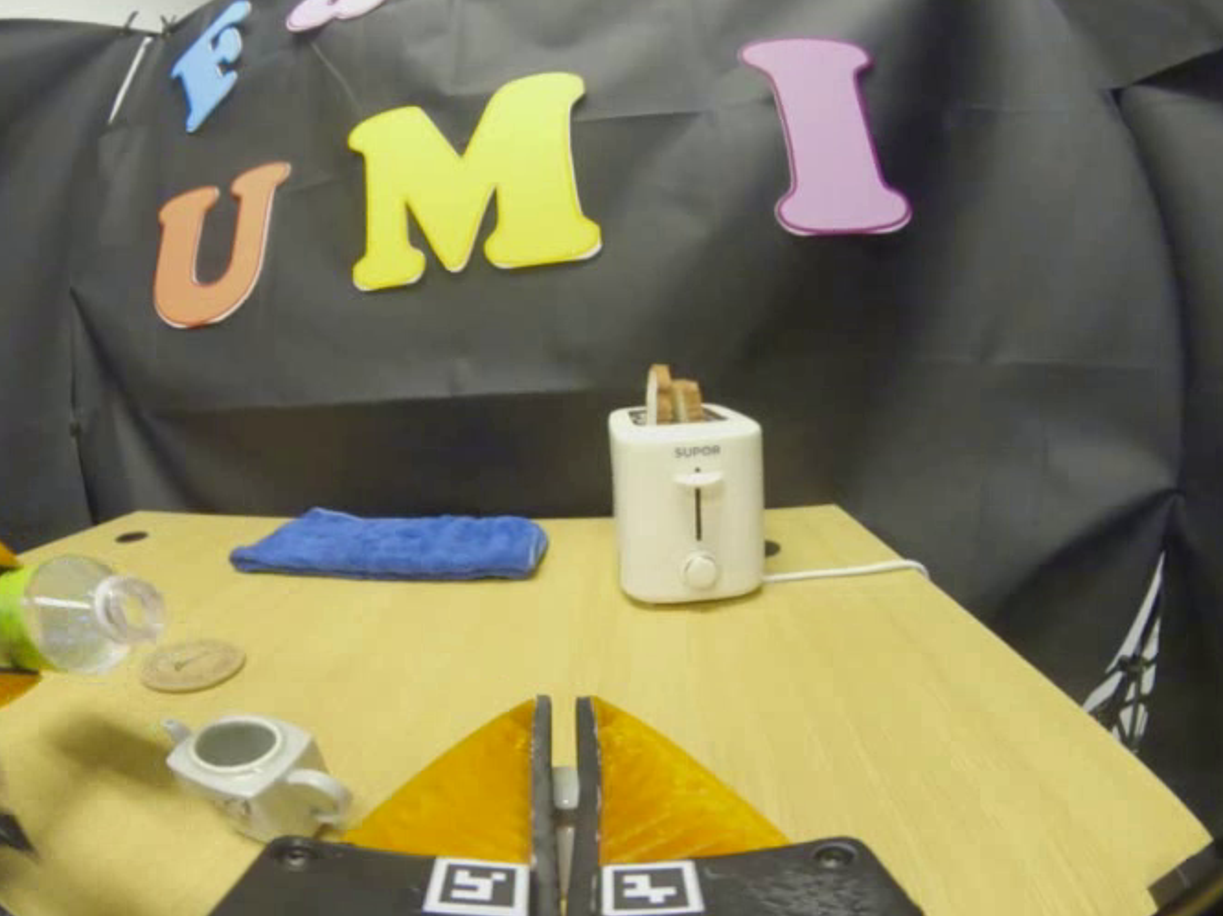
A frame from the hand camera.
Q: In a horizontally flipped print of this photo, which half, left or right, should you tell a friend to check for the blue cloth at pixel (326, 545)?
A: Right
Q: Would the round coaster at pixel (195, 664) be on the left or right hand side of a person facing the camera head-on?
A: Right
